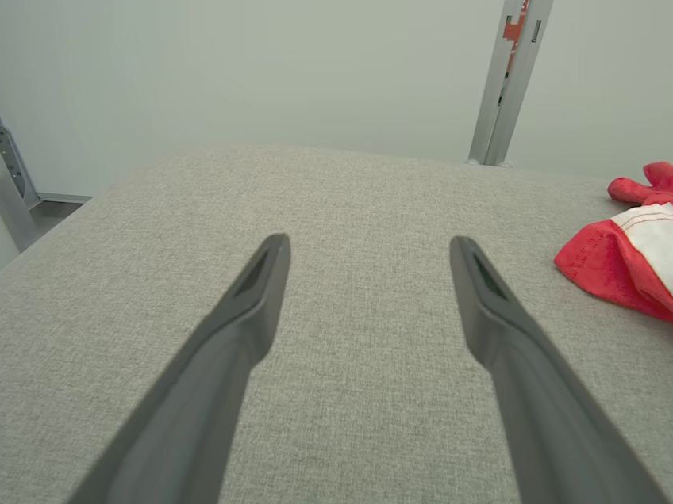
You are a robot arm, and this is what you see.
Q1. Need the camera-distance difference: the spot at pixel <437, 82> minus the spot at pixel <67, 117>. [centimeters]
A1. -11 cm

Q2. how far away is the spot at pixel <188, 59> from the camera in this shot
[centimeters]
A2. 69 cm

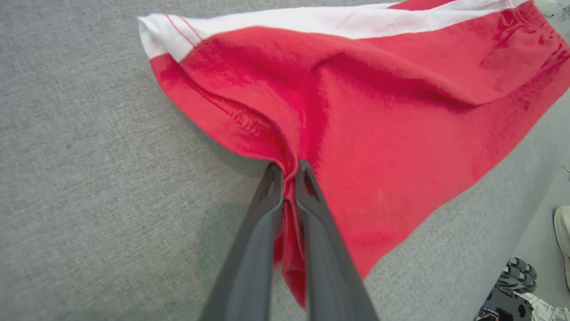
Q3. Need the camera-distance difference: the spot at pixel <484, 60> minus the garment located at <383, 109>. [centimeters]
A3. 4 cm

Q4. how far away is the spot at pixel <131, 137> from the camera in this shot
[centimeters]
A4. 12 cm

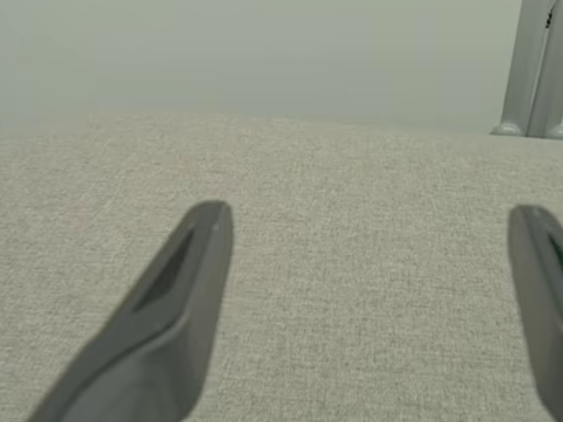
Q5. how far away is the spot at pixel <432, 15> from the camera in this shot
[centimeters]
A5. 72 cm

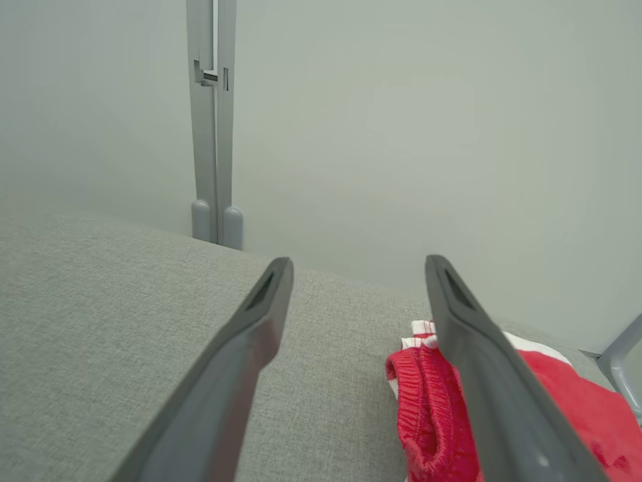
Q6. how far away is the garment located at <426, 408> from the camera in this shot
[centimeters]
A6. 19 cm

